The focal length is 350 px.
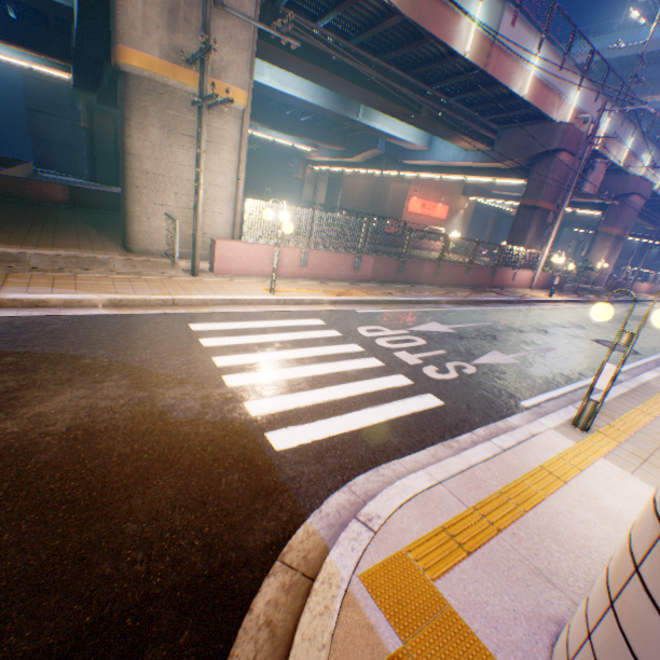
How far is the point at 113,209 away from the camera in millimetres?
17164

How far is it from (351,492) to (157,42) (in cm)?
1110

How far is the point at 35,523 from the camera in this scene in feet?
9.09

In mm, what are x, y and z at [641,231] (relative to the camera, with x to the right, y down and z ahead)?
(46871, -14745, 51377)

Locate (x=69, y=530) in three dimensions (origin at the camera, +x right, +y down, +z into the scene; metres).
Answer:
(-2.08, 1.61, 2.77)

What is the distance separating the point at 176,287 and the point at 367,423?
607cm

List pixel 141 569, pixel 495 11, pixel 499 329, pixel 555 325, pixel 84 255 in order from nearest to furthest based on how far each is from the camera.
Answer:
pixel 141 569
pixel 84 255
pixel 499 329
pixel 555 325
pixel 495 11

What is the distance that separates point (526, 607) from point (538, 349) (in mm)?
8798

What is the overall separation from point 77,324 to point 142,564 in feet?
16.6

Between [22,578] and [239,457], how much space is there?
6.08 feet

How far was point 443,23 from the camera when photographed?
13.6m

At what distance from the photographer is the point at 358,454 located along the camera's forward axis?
4237mm

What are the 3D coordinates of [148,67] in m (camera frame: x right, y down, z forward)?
(-4.51, -6.52, 8.79)

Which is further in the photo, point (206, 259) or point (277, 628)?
point (206, 259)

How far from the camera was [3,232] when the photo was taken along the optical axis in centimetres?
971

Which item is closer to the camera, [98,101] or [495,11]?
[495,11]

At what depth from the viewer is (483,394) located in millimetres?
6496

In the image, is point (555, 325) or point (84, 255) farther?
point (555, 325)

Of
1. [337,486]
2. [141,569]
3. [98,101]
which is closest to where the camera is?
[141,569]

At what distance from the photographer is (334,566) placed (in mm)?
2638

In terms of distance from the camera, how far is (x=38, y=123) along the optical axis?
37.7 m

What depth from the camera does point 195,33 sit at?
9046mm

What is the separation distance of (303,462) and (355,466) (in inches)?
24.2
